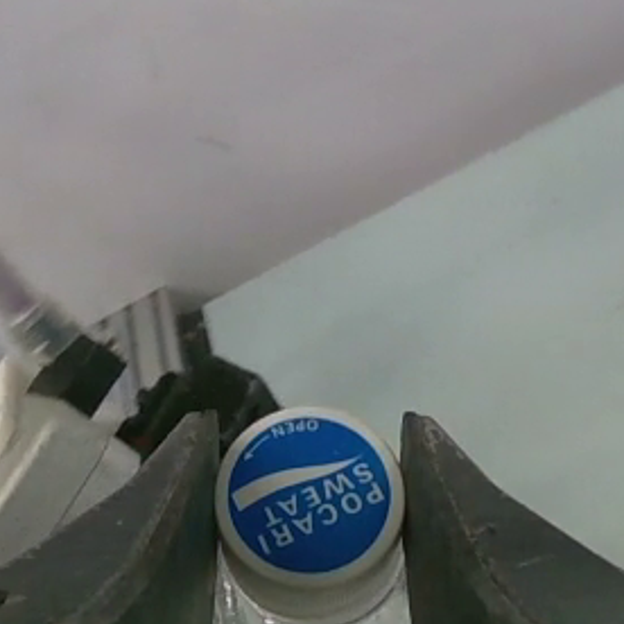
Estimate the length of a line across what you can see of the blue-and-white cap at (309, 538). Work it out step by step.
True span ≈ 3.2 cm
Edge pixels: (309, 408), (309, 622)
Apparent span = 622 - 408 = 214 px
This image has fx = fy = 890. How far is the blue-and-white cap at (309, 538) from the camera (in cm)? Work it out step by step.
Depth = focal length · true span / apparent span = 890 · 3.2 / 214 = 13.3 cm
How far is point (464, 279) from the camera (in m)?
0.738
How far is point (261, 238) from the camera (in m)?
0.904
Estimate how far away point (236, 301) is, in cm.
85.4
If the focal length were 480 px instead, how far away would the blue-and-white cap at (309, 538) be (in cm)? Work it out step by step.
Depth = focal length · true span / apparent span = 480 · 3.2 / 214 = 7.2 cm
